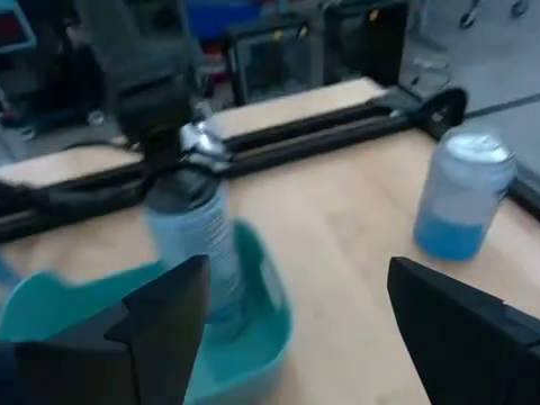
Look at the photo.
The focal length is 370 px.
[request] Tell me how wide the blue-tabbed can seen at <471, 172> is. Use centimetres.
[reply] approx. 6.2 cm
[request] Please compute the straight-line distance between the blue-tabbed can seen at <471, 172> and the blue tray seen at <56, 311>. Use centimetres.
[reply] approx. 36.6 cm
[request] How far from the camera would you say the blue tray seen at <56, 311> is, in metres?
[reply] approx. 0.313 m
